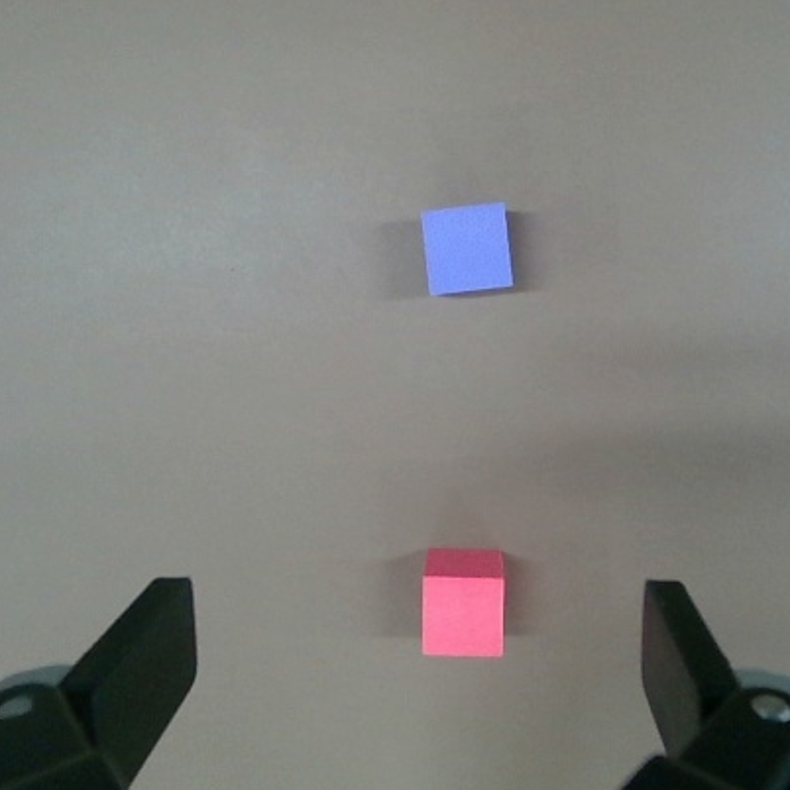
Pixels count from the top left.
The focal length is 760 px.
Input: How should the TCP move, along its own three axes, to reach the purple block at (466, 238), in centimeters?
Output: Right by 1.0 centimeters, up by 9.8 centimeters and forward by 38.8 centimeters
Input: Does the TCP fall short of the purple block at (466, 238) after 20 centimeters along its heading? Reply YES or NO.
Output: YES
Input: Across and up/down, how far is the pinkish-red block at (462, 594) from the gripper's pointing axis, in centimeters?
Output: Right by 0.7 centimeters and down by 16.6 centimeters
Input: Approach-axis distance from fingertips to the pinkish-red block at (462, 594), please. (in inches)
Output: 15.4 inches
